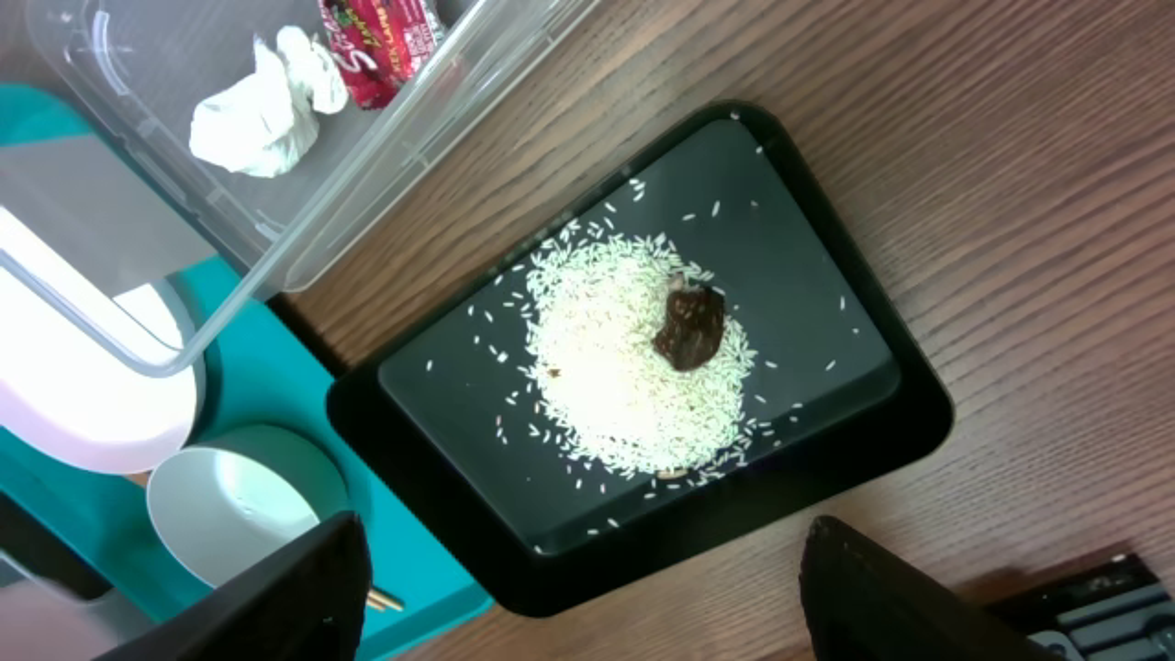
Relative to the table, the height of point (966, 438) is 0 millimeters.
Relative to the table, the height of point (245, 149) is 47 millimeters.
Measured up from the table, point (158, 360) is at 103 millimeters.
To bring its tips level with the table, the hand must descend 217 millimeters.
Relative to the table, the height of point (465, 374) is 0 millimeters.
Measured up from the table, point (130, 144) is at 15 millimeters.
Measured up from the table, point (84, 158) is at 45 millimeters.
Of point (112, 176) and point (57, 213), point (57, 213) is higher.
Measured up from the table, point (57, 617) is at 48 millimeters.
